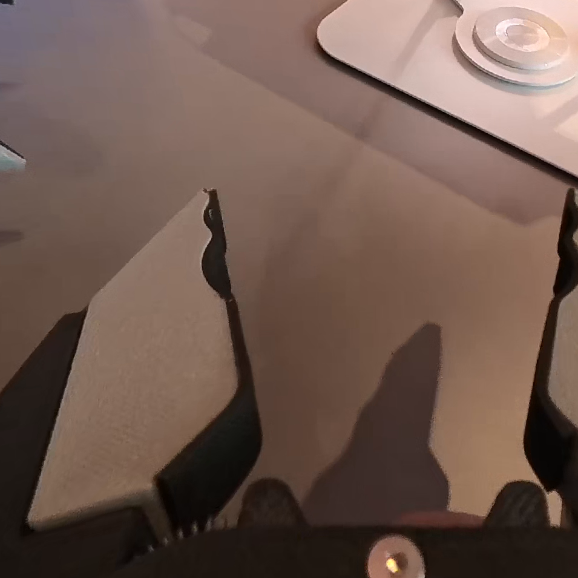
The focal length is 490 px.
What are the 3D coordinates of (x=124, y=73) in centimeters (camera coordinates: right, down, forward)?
(-8.7, -12.3, 28.6)

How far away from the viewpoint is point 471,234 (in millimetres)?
219

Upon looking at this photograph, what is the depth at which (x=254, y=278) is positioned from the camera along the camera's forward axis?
21.9cm

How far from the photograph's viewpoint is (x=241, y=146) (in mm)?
256

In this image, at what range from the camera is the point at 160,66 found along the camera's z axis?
287mm

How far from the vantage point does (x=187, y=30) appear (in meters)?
0.302

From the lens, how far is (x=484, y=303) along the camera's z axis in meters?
0.203

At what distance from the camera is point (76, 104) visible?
27.7cm

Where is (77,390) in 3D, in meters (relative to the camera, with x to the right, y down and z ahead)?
(-0.029, 0.014, 0.083)

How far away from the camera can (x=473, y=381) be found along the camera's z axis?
188 mm

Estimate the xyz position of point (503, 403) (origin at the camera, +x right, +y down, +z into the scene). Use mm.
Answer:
(85, 44, 183)

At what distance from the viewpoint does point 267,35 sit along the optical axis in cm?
29.7
